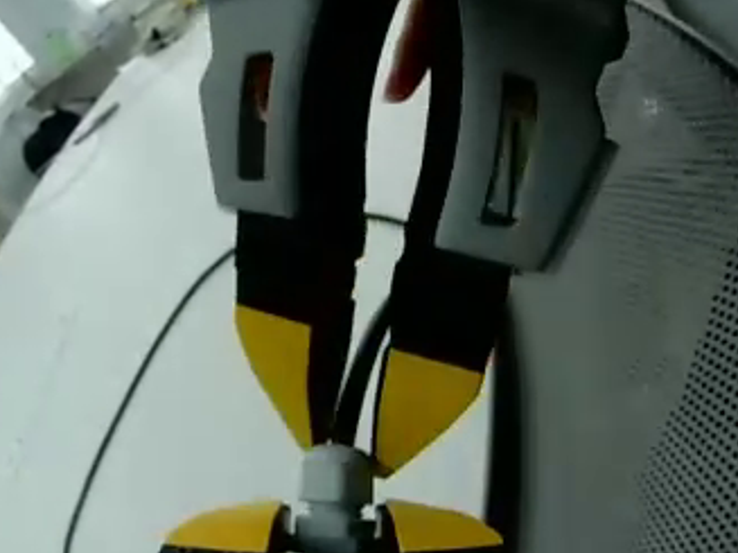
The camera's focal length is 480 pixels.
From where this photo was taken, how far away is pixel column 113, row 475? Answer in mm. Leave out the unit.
399

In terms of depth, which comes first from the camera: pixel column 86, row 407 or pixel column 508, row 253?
pixel column 508, row 253

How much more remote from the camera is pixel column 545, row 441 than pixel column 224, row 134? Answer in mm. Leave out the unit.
180

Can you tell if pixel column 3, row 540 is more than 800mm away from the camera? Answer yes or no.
no

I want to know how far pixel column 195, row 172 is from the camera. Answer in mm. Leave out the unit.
664

